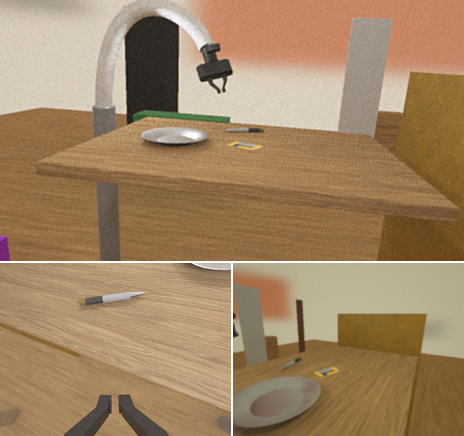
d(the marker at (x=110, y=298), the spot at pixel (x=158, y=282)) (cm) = 10.3
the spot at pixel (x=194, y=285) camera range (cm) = 26.8
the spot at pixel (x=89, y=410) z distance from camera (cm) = 111.3
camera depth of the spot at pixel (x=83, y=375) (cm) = 120.3
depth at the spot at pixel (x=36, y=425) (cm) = 119.3
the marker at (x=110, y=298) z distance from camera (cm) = 29.3
